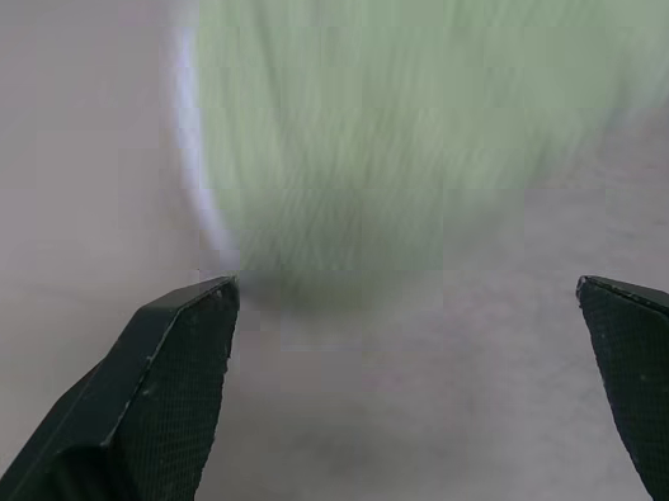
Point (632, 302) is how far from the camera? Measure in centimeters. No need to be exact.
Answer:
~8cm.
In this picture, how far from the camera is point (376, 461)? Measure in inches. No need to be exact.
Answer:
~6in.
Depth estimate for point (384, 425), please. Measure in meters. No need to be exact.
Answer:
~0.15m.
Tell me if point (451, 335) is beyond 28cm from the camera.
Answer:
Nope.
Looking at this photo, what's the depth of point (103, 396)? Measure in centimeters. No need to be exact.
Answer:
~6cm.
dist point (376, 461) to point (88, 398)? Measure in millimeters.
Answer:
~100mm.
